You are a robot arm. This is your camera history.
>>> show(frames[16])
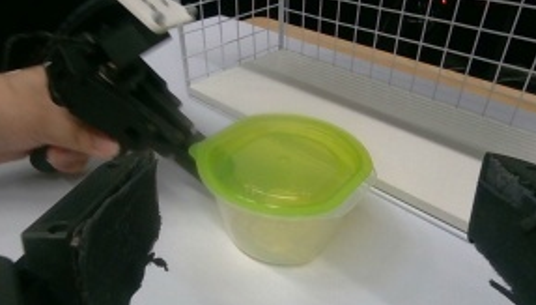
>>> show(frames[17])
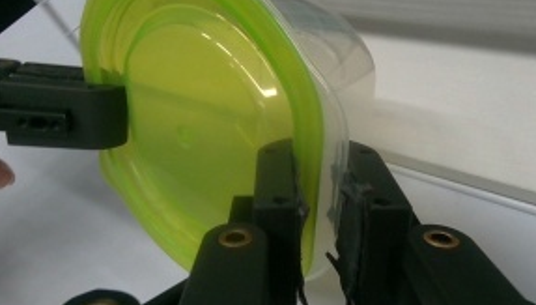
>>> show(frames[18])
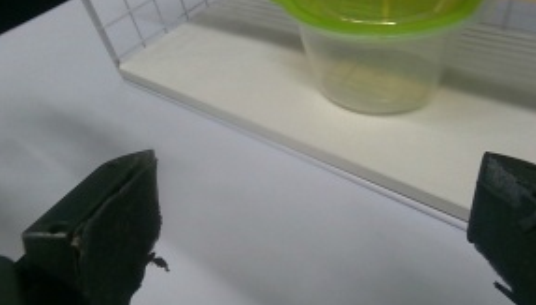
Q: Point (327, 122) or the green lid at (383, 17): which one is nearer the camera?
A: green lid at (383, 17)
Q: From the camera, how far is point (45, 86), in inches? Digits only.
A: 13.6
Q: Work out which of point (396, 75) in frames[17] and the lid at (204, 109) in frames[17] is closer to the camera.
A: lid at (204, 109) in frames[17]
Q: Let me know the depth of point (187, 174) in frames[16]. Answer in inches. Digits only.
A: 13.5
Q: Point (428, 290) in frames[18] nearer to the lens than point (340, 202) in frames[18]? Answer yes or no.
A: yes
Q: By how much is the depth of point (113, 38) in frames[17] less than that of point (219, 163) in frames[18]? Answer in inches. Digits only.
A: 4.1
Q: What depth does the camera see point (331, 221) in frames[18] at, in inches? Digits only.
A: 8.0
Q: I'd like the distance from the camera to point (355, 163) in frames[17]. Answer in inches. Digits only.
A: 3.7
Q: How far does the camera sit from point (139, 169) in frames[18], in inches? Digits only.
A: 3.3
